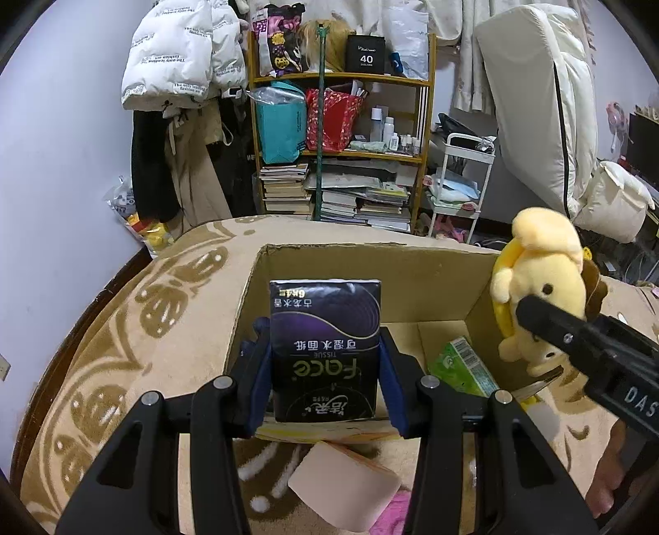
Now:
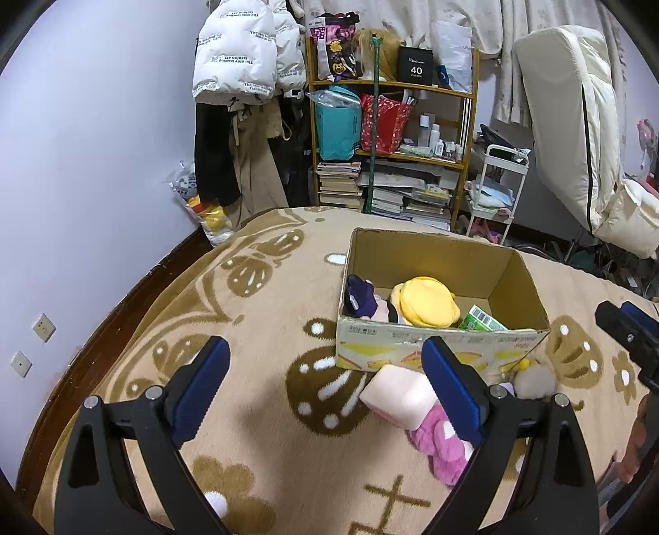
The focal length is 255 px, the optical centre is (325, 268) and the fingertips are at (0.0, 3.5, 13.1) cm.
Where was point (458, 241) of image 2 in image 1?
[419, 252]
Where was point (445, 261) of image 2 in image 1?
[403, 278]
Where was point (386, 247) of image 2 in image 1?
[311, 268]
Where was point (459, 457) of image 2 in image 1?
out of view
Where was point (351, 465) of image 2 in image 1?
out of view
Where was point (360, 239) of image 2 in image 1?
[272, 260]
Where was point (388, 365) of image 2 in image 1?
[324, 443]
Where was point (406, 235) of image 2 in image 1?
[341, 249]
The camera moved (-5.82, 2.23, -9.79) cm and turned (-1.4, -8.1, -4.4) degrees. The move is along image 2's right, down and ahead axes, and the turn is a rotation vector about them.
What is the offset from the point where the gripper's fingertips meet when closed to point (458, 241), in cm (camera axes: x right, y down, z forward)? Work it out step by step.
Same point in image 1: (419, 252)
Lens distortion: too large to triangulate
Depth ≈ 30.5 cm
Right of the camera ≈ 17.7 cm
Down from the camera ≈ -3.6 cm
From the fingertips = (right, down, depth) − fingertips = (17.7, -3.6, 30.5) − (0.0, 3.5, 13.1) = (17.7, -7.1, 17.4) cm
Between the fingers? no
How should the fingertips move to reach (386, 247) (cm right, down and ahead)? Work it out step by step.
Same point in image 1: (311, 268)
Lens distortion: small
With the camera's turn undone = (311, 268) rotated by (1.4, 8.1, 4.4) degrees = (347, 262)
Disparity in x = 347 − 386 = -39 px
Pixels from centre = 347 − 325 = 22 px
Depth = (focal length × move right − pixels from centre × move ahead) / disparity = (255 × (-5.82) − 22 × (-9.79)) / (-39) = (-1484.1 − (-215.38)) / (-39) = -1268.72 / (-39) = 32.5 cm
Right of the camera = (x − centre x) × depth / focal length = (386 − 325) × 32.5 / 255 = 7.8 cm
Down from the camera = (y − centre y) × depth / focal length = (247 − 268) × 32.5 / 255 = -2.7 cm
From the fingertips = (right, down, depth) − fingertips = (7.8, -2.7, 32.5) − (0.0, 3.5, 13.1) = (7.8, -6.2, 19.4) cm
Between the fingers? no
